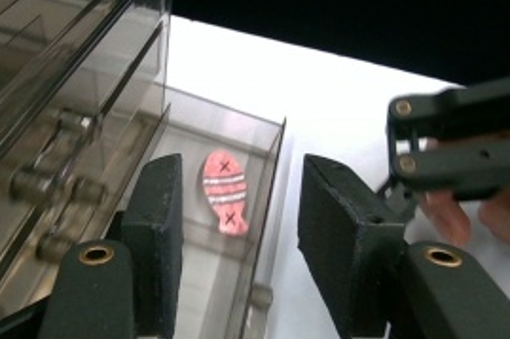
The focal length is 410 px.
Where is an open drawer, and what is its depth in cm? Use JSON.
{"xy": [256, 184], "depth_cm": 23.2}
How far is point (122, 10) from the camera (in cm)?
14.9
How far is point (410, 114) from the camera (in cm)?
14.1
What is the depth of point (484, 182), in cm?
13.1
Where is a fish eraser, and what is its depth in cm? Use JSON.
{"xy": [228, 194], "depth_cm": 22.2}
